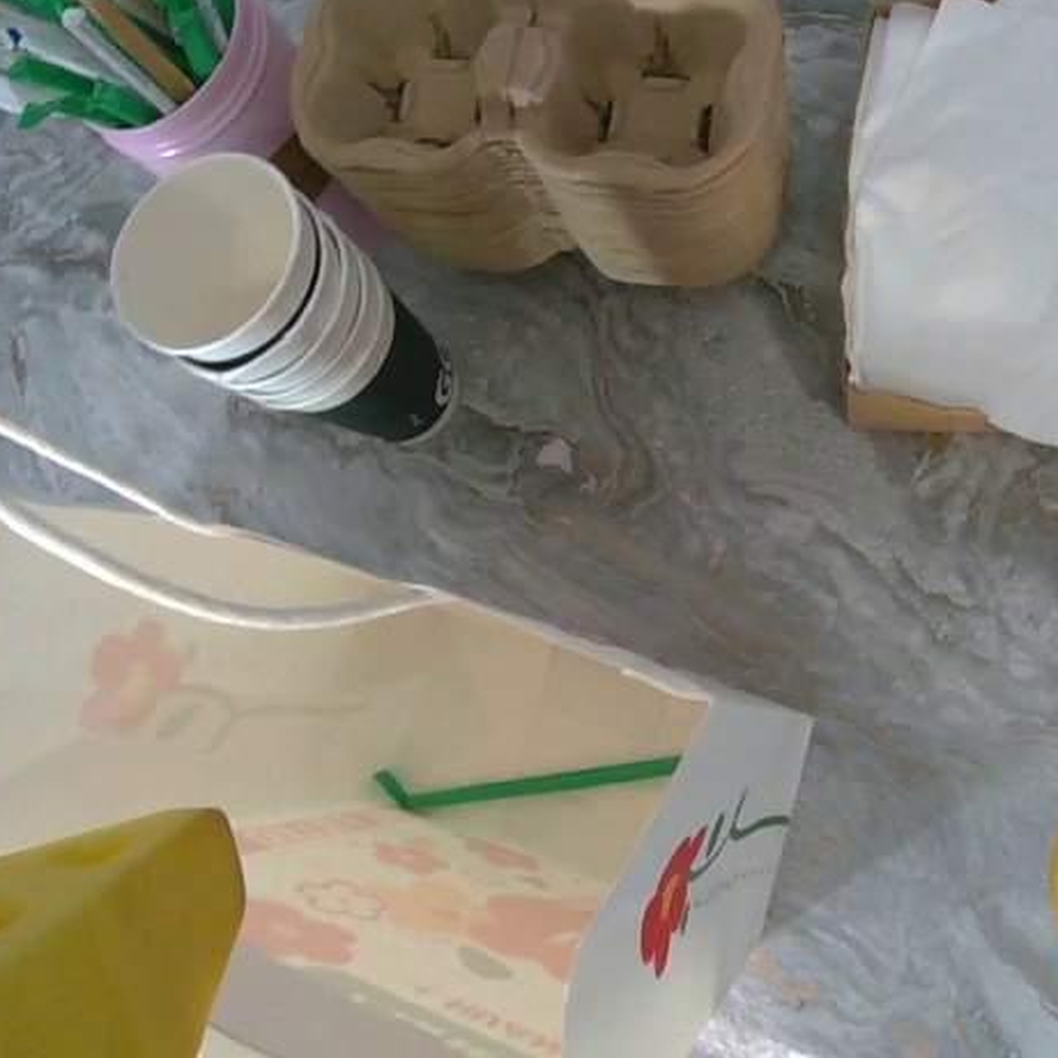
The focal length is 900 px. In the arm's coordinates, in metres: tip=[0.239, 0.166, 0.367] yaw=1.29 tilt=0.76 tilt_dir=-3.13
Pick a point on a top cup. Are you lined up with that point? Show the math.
Top cup: at (212, 265)
Where the gripper would land if it went straight down: (847, 776)
Gap right in the image ≈ -0.231 m
Gap up in the image ≈ 0.209 m
Image right, in the arm's axes = (cos(yaw), sin(yaw)) = (cos(1.29), sin(1.29)) = (0.277, 0.961)
Image up, in the arm's axes = (-sin(yaw), cos(yaw)) = (-0.961, 0.277)
Move = gap right × image right + gap up × image up = -0.231 × (0.277, 0.961) + 0.209 × (-0.961, 0.277) = (-0.265, -0.164) m
New position = tip + move = (0.239, 0.166) + (-0.265, -0.164) = (-0.026, 0.002) m
Distance to move = √((-0.265)² + (-0.164)²) = 0.312 m
Lined up (within 0.02 m)? 0.312 ≥ 0.02, so no
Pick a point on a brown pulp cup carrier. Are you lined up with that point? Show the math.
Brown pulp cup carrier: at (596, 113)
Where the gripper would land if it went straight down: (847, 776)
Gap right in the image ≈ -0.080 m
Gap up in the image ≈ 0.289 m
Image right, in the arm's axes = (cos(yaw), sin(yaw)) = (cos(1.29), sin(1.29)) = (0.277, 0.961)
Image up, in the arm's axes = (-sin(yaw), cos(yaw)) = (-0.961, 0.277)
Move = gap right × image right + gap up × image up = -0.080 × (0.277, 0.961) + 0.289 × (-0.961, 0.277) = (-0.300, 0.003) m
New position = tip + move = (0.239, 0.166) + (-0.300, 0.003) = (-0.061, 0.169) m
Distance to move = √((-0.300)² + 0.003²) = 0.300 m
Lined up (within 0.02 m)? 0.300 ≥ 0.02, so no
